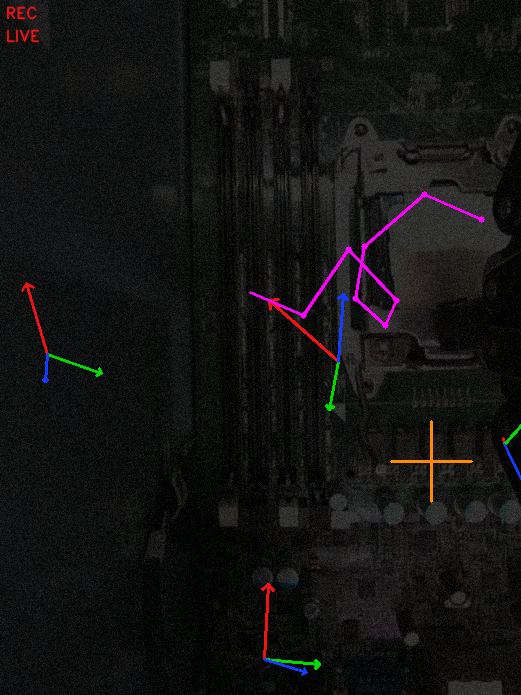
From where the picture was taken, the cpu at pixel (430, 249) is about 16.7 cm away.
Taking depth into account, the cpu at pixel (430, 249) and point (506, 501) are 9.5 cm apart.
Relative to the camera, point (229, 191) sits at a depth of 17.5 cm.
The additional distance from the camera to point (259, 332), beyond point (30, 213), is 10.2 cm.
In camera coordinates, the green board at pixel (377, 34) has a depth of 17.5 cm.
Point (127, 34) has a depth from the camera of 11.4 cm.
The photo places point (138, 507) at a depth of 12.3 cm.
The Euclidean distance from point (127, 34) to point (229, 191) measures 6.6 cm.
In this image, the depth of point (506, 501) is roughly 16.6 cm.
